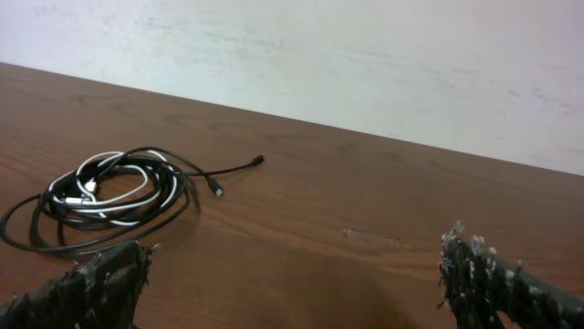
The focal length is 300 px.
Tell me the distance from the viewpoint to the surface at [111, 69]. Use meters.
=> I'd estimate 0.653 meters.
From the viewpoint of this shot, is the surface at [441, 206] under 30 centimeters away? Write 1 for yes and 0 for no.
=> 0
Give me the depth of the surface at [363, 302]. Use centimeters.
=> 27.5 centimeters from the camera.
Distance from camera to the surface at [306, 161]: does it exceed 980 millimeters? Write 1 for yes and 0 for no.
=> 0
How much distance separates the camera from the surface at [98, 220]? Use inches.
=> The surface at [98, 220] sits about 12.0 inches away.
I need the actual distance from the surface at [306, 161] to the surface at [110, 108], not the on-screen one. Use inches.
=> I'd say 15.5 inches.
